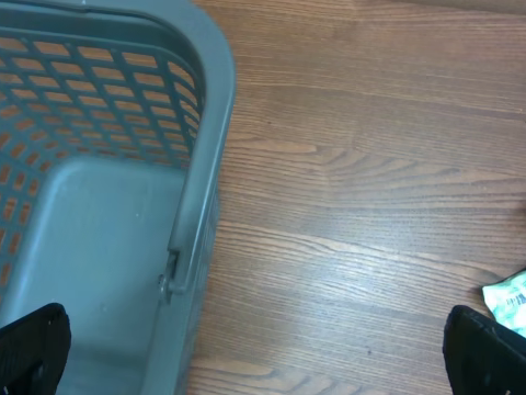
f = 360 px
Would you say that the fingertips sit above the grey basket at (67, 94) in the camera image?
no

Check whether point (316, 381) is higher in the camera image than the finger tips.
no

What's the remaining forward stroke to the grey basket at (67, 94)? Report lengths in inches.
10

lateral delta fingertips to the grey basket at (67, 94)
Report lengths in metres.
left: 0.17

